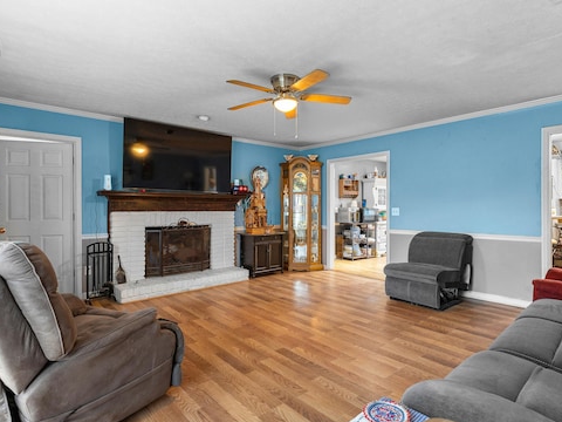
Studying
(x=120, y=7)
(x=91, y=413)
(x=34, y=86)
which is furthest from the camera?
(x=34, y=86)

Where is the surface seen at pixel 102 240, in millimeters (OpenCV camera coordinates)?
(-2499, 419, 4736)

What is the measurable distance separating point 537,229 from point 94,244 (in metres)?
5.64

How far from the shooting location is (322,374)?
246 centimetres

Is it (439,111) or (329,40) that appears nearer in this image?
(329,40)

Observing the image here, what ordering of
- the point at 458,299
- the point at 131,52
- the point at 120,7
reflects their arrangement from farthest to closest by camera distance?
the point at 458,299
the point at 131,52
the point at 120,7

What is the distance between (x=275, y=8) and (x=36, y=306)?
2.14m

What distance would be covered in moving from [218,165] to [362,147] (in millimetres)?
2571

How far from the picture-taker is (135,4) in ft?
7.13

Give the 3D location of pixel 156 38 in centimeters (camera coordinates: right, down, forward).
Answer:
(-96, -132, 260)

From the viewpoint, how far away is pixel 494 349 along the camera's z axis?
5.81 feet

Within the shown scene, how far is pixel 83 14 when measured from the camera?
2.29m

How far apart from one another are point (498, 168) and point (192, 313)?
4.28 m

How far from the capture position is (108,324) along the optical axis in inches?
76.8

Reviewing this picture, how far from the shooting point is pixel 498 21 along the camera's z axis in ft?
7.69

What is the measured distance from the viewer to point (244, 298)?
179 inches

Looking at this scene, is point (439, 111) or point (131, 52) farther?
point (439, 111)

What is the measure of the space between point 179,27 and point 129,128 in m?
2.74

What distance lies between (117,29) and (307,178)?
14.7 ft

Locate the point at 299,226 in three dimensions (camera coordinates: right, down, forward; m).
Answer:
(0.36, 0.31, 6.65)

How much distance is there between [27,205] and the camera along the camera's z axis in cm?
429

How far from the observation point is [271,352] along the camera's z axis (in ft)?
9.34

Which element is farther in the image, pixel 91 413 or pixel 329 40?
pixel 329 40
